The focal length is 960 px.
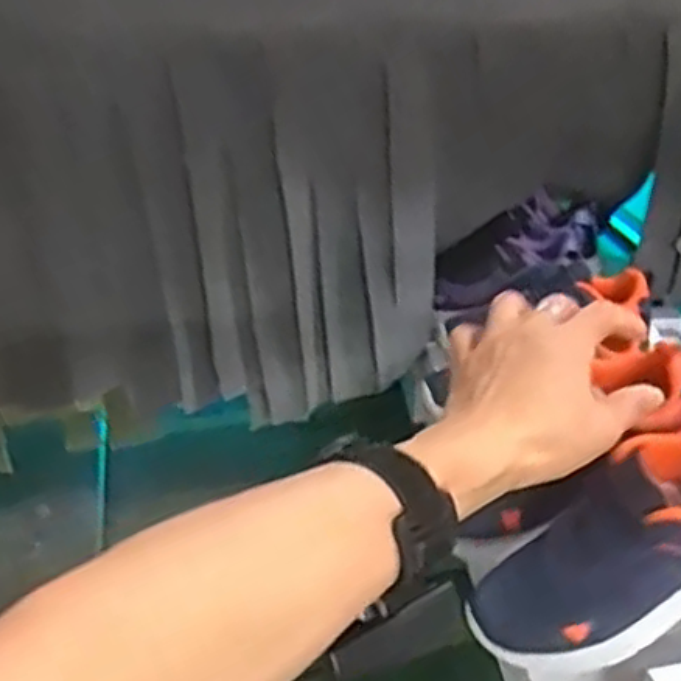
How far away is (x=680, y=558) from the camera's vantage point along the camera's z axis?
52.6 centimetres

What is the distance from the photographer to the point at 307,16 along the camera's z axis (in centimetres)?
72.9

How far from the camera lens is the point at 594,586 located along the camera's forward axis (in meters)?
0.543

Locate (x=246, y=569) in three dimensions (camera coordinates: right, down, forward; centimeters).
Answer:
(-3.2, 7.8, 32.7)

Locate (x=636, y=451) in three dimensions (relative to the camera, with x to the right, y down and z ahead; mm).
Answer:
(174, 65, 550)

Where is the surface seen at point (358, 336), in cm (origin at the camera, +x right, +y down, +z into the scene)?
(1.7, -0.3, 86.6)

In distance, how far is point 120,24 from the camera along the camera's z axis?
0.721 meters

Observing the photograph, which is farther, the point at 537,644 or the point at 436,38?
the point at 436,38

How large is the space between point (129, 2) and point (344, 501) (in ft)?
1.672

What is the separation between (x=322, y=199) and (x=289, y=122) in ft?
0.242

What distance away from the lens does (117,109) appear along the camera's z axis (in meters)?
0.745

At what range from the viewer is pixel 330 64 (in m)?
0.751

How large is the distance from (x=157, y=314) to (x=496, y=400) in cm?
44.3

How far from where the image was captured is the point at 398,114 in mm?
790

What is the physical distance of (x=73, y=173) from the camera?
2.526ft

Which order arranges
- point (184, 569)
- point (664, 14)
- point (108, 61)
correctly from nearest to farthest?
point (184, 569), point (108, 61), point (664, 14)

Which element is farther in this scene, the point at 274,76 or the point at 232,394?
the point at 232,394

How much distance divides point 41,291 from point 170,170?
0.149m

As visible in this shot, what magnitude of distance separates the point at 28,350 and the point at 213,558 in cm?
54.6

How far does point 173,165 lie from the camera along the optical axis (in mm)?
773

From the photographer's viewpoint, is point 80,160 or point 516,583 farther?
point 80,160

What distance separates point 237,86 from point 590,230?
46.4 centimetres

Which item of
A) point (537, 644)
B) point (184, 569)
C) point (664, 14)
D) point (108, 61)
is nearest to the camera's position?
point (184, 569)
